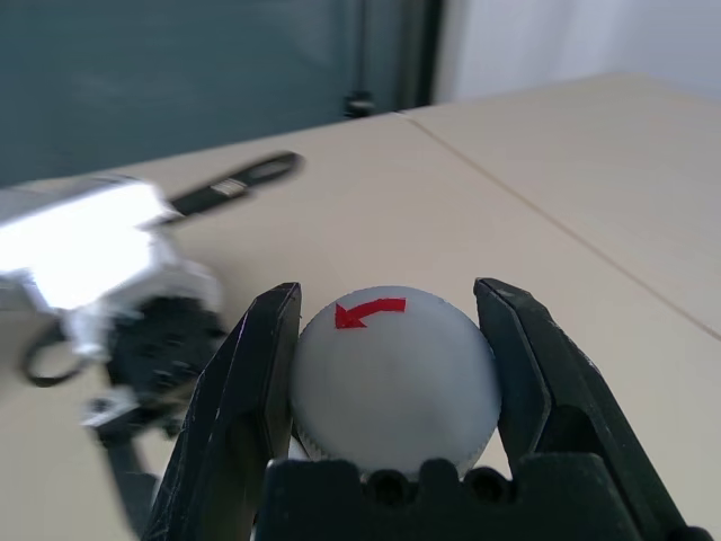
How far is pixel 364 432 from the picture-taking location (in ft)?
0.301

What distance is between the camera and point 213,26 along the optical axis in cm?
113.5

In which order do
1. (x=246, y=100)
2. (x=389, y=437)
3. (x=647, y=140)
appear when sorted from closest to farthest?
(x=389, y=437), (x=647, y=140), (x=246, y=100)

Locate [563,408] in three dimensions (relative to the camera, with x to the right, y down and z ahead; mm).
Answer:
(38, 25, 79)

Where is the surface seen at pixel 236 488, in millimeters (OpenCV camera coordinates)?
(-20, 38, 77)

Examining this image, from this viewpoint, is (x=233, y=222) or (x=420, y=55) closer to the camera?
(x=233, y=222)

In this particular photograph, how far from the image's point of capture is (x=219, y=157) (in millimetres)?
675

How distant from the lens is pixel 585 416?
7.8cm

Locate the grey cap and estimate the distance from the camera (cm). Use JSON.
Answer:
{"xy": [395, 379], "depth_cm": 9.7}

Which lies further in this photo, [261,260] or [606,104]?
[606,104]

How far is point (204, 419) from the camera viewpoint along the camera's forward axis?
78mm

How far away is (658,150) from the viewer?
2.351 feet

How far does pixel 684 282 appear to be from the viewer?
18.53 inches

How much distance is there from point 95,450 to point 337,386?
0.308 metres

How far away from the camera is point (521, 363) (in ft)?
0.304

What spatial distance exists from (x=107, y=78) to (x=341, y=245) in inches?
36.34

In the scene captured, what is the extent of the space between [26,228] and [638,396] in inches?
16.58

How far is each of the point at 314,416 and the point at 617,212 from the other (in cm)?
60.3
